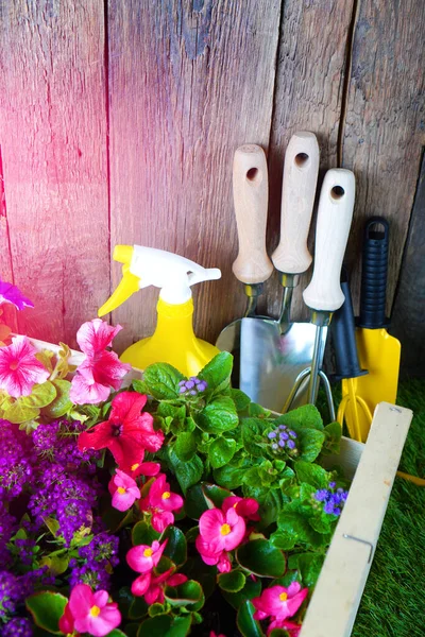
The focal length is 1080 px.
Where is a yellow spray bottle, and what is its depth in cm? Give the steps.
Position in the image: (168, 307)
Endpoints: (146, 247), (185, 375)
Size in the image = sqrt((185 - 146)^2 + (375 - 247)^2) = 134 px
Physical size: about 11.8 cm
Distance = focal length * physical size / size in the image = 1080 * 11.8 / 134 = 95.1 cm
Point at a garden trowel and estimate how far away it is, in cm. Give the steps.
Position in the image: (290, 259)
Endpoints: (267, 406), (307, 134)
Size in the image = sqrt((307 - 267)^2 + (406 - 134)^2) = 275 px
Physical size: about 27.5 cm
Distance = focal length * physical size / size in the image = 1080 * 27.5 / 275 = 108.0 cm
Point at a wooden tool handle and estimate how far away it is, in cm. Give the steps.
Position in the image: (330, 240)
Endpoints: (321, 310), (341, 168)
Size in the image = sqrt((341 - 321)^2 + (310 - 168)^2) = 143 px
Physical size: about 13.2 cm
Distance = focal length * physical size / size in the image = 1080 * 13.2 / 143 = 99.7 cm
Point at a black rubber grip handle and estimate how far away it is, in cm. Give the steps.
Position in the image: (345, 337)
Endpoints: (343, 268), (346, 377)
Size in the image = sqrt((346 - 343)^2 + (377 - 268)^2) = 109 px
Physical size: about 10.8 cm
Distance = focal length * physical size / size in the image = 1080 * 10.8 / 109 = 107.0 cm
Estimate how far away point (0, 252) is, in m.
0.994
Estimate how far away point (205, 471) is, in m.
0.837
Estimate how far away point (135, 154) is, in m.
0.968
